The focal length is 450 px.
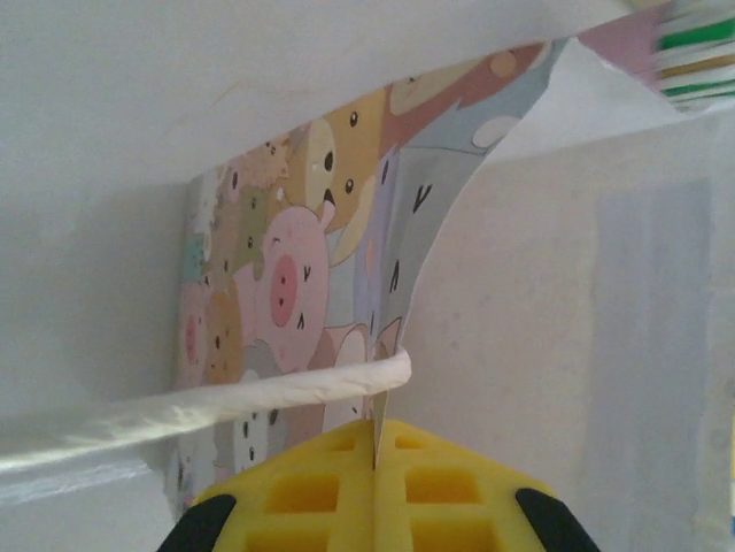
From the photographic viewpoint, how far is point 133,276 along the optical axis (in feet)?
0.94

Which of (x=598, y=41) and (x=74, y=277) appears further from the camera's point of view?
(x=598, y=41)

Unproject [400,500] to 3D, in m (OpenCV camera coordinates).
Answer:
(0.004, 0.031, 0.062)

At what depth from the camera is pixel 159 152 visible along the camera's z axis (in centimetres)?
29.1

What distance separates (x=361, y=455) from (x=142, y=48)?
302mm

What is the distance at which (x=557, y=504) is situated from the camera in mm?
60

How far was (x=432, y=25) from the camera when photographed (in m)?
0.43

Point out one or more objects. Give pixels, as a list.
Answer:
- white twisted cord handle (231,403)

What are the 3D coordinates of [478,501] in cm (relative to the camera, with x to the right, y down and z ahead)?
(1.6, 3.2, 6.4)

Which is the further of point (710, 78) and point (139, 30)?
point (710, 78)

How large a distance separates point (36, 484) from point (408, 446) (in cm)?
28.9

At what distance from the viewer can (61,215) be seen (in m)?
0.26

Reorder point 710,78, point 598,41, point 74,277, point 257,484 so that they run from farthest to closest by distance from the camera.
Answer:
point 598,41 > point 710,78 > point 74,277 > point 257,484

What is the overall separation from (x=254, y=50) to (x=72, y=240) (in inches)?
7.08

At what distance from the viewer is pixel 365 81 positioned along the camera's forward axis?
0.39 m

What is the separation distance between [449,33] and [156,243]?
1.131 ft

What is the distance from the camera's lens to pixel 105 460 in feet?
0.94

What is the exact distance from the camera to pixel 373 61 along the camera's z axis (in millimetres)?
391
